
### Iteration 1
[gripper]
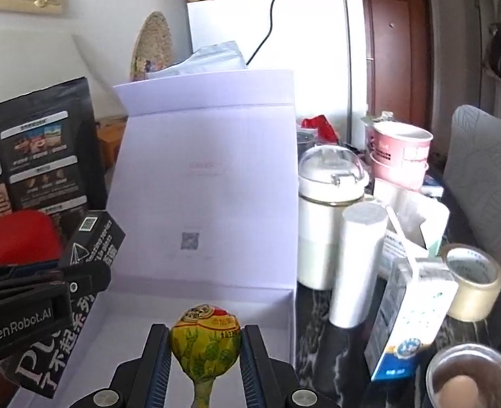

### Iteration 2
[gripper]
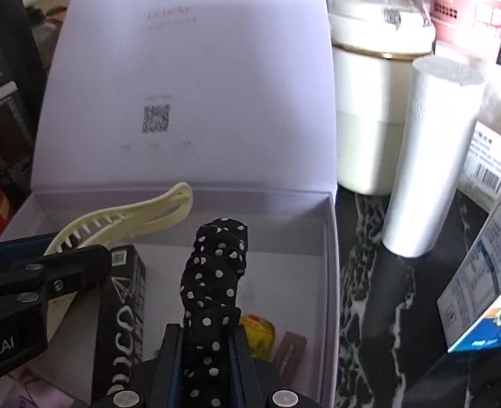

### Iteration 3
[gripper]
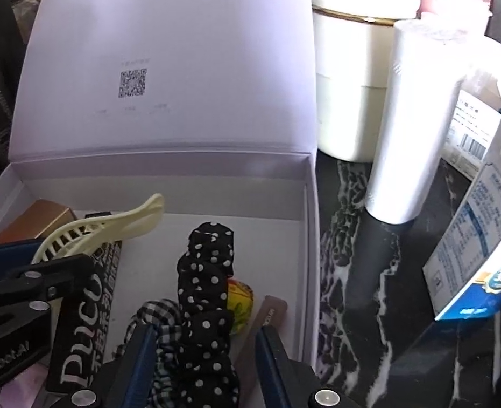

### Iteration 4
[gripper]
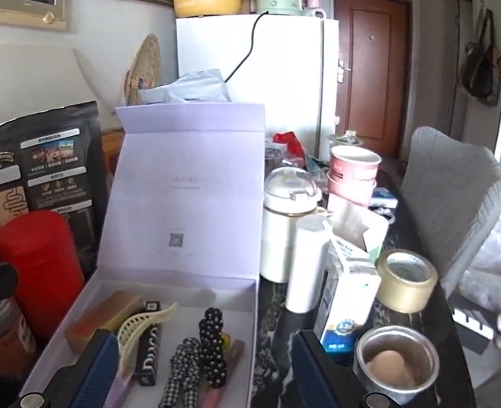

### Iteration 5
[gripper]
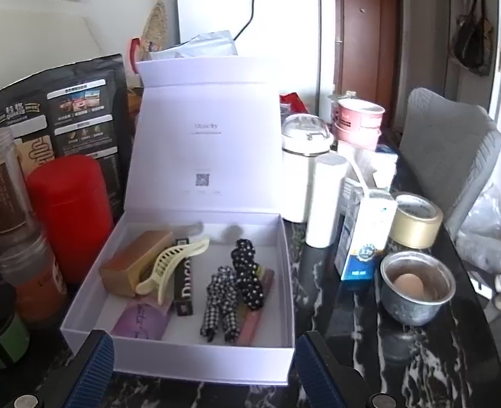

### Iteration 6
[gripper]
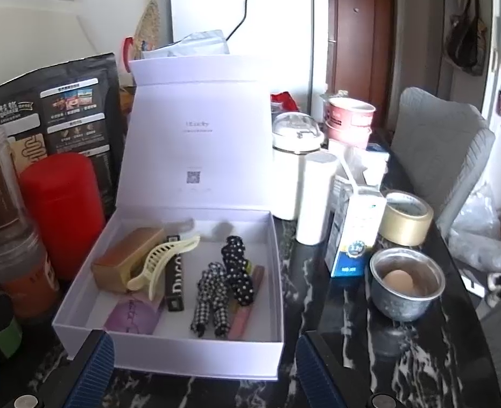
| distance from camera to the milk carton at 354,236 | 399 mm |
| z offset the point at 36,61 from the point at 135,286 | 127 mm |
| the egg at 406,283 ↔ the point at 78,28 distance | 790 mm |
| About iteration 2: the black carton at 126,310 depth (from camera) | 173 mm |
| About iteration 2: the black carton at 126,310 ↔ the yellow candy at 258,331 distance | 77 mm |
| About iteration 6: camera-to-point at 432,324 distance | 358 mm |
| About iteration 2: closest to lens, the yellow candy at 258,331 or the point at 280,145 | The yellow candy at 258,331 |
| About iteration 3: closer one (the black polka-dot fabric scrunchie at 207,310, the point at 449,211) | The black polka-dot fabric scrunchie at 207,310 |
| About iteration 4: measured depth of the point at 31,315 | 326 mm |
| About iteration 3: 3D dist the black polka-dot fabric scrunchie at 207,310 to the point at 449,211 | 202 mm |
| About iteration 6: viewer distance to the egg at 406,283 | 373 mm |
